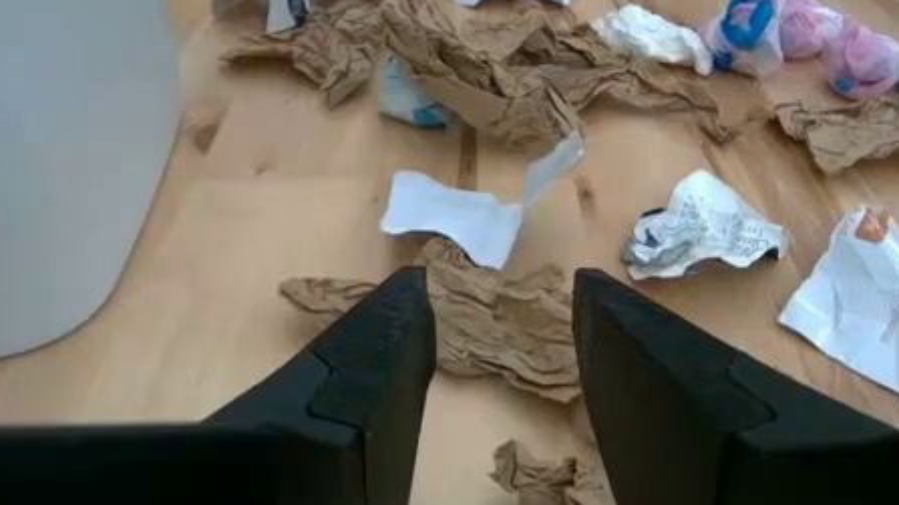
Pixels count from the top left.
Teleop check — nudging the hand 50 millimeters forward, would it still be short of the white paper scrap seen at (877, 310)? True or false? true
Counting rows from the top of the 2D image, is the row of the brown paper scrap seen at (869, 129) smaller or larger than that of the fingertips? The row number is smaller for the brown paper scrap seen at (869, 129).
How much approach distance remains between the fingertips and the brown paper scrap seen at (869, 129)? About 229 millimeters along the axis.
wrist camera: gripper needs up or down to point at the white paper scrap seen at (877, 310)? Move the hand down.
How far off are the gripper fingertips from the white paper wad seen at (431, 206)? 168 millimeters.
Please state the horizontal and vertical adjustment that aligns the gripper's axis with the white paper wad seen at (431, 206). It's 18 millimeters left and 45 millimeters down.
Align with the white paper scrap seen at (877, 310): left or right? Right!
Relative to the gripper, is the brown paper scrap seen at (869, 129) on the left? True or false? false
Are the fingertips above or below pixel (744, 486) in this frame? In the frame, the fingertips are above pixel (744, 486).
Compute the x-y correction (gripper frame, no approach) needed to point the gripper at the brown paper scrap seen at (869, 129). It's 207 millimeters right and 29 millimeters down.
